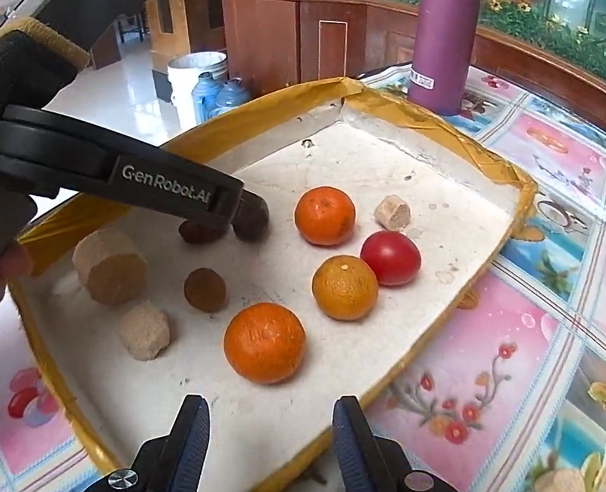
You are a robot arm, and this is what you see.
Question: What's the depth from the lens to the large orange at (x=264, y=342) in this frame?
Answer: The camera is separated from the large orange at (x=264, y=342) by 15.7 cm.

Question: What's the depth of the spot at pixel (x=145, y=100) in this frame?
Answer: The camera is separated from the spot at pixel (x=145, y=100) by 231.8 cm.

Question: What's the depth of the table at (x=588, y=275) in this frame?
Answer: The camera is separated from the table at (x=588, y=275) by 23.4 cm.

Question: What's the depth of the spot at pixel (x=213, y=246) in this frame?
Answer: The camera is separated from the spot at pixel (x=213, y=246) by 23.4 cm.

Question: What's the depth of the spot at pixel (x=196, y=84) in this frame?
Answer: The camera is separated from the spot at pixel (x=196, y=84) by 158.5 cm.

